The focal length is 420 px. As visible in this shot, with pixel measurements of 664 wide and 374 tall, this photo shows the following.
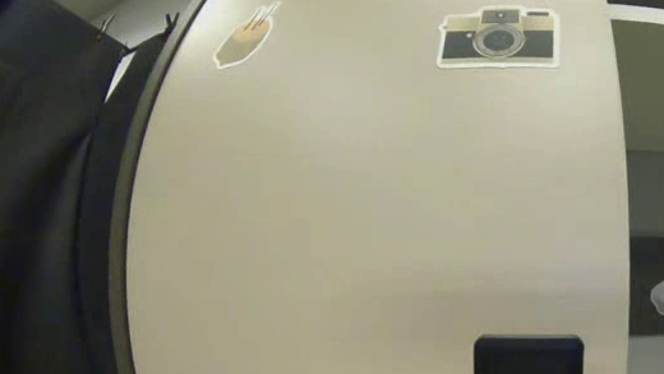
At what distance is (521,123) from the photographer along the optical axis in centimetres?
14.1

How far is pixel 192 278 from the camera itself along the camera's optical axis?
7.88 inches

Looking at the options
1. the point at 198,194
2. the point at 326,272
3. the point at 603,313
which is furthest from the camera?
the point at 198,194

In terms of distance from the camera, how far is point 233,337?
7.07 inches

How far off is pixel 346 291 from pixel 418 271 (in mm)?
31

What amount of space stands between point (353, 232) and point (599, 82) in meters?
0.119

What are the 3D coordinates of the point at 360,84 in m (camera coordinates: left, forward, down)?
(-0.009, 0.180, -0.051)

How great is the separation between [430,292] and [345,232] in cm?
4.4

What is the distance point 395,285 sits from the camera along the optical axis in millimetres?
146

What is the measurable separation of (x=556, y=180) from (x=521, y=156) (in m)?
0.017

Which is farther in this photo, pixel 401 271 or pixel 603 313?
pixel 401 271

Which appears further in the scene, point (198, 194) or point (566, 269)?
point (198, 194)

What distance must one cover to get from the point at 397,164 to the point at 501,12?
0.093 metres

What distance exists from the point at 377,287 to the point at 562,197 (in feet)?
0.258

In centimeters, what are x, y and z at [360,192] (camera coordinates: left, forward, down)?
(-1.1, 16.4, 0.2)

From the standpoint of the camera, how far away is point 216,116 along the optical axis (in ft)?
0.725

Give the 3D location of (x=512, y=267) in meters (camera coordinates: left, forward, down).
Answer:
(-0.062, 0.128, 0.031)

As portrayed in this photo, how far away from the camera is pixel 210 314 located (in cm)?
18.9

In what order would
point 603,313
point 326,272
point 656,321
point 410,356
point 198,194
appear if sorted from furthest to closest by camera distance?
1. point 656,321
2. point 198,194
3. point 326,272
4. point 410,356
5. point 603,313

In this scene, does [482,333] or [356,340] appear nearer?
[482,333]

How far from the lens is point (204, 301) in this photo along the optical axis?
0.632 ft

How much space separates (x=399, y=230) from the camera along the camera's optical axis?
151 mm

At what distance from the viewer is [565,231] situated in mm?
122
